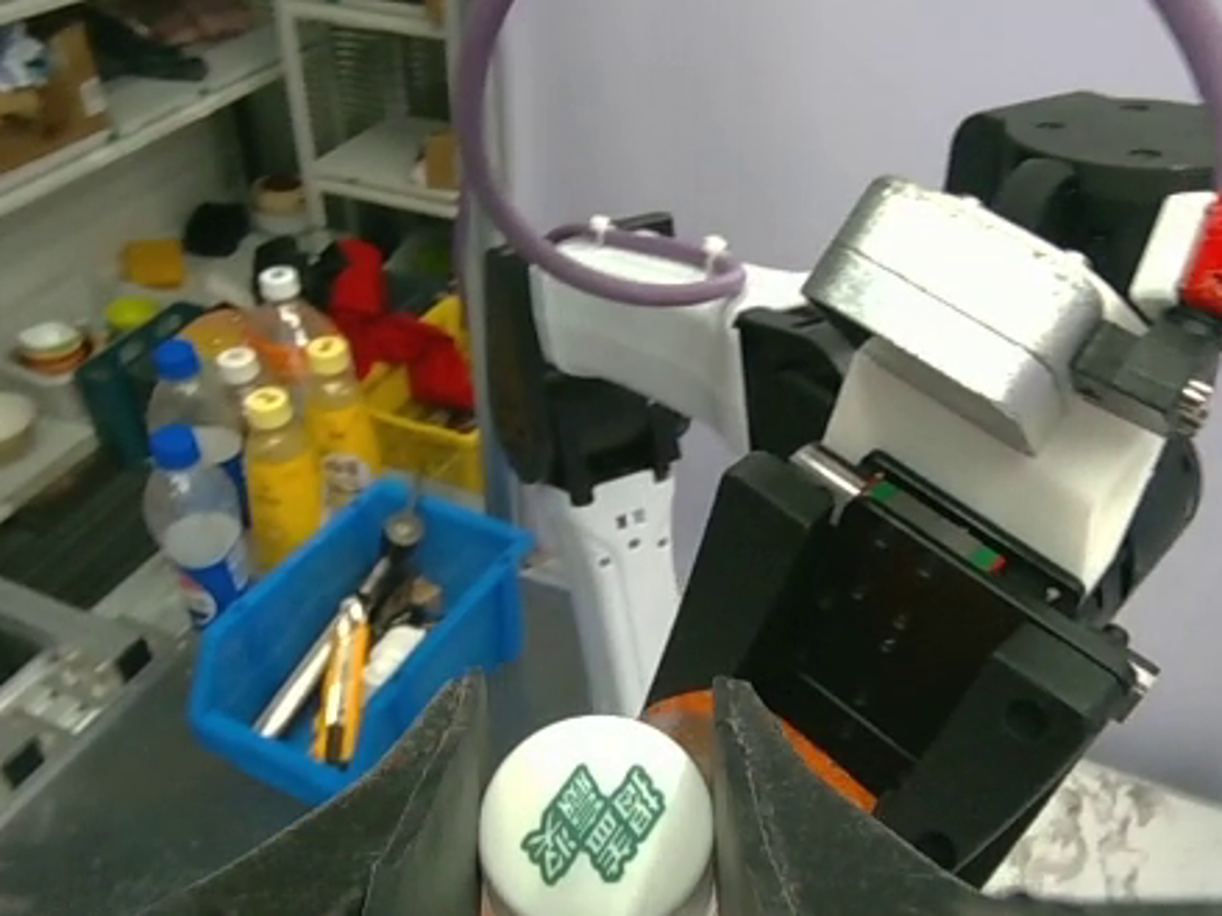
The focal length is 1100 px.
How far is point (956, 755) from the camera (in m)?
0.197
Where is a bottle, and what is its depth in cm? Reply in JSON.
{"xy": [187, 508], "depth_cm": 77.5}
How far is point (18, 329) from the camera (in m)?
2.452
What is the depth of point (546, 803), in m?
0.130
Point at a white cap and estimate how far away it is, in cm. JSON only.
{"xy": [597, 808], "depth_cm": 13.0}
